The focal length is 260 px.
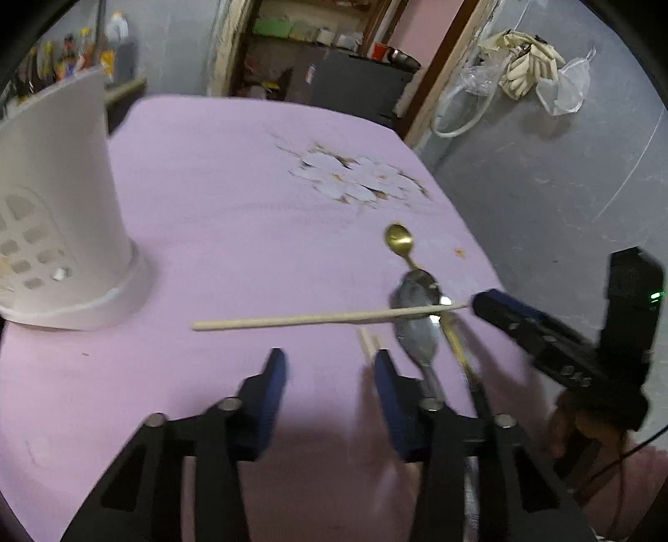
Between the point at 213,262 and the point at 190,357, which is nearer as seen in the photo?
the point at 190,357

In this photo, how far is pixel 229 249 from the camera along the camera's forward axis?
0.164 meters

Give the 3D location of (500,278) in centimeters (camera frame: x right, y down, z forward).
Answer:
(51.0, -3.5, 64.6)

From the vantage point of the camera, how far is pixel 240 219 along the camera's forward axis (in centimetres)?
18.2

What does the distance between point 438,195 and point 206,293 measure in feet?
1.060

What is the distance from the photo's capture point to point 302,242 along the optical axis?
0.186 metres

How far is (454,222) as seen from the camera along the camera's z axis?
0.294m

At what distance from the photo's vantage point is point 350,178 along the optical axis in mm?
271

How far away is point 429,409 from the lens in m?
0.075

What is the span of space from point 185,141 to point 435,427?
0.332 meters

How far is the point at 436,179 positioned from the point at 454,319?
2.914ft

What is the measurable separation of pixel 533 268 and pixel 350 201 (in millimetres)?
609

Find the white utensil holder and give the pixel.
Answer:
[63,200]

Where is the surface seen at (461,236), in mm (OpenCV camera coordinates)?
(157, -65, 276)

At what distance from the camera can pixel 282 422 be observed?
11.3 centimetres

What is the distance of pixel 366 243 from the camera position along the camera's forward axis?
20.6cm

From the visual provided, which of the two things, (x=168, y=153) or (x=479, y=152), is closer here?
(x=168, y=153)

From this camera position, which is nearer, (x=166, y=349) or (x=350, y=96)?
(x=166, y=349)
